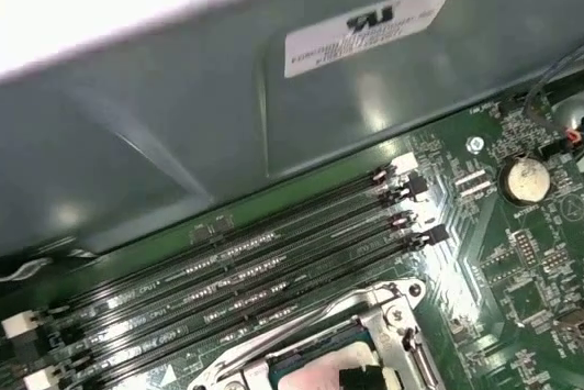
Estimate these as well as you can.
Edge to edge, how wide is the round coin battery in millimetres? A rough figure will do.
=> 22
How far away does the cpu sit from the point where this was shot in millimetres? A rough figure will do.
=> 166
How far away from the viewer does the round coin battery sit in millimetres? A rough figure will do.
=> 190
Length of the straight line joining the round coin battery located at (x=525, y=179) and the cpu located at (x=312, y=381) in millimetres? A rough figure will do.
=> 123
